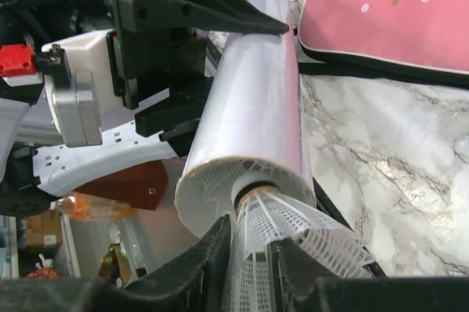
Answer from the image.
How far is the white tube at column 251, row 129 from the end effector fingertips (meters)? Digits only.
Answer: 0.043
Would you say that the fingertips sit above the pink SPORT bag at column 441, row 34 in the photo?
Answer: No
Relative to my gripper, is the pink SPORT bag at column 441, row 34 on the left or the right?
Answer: right
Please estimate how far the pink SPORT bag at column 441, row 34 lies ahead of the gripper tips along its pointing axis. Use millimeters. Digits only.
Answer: 240
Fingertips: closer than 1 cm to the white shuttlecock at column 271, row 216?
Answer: No
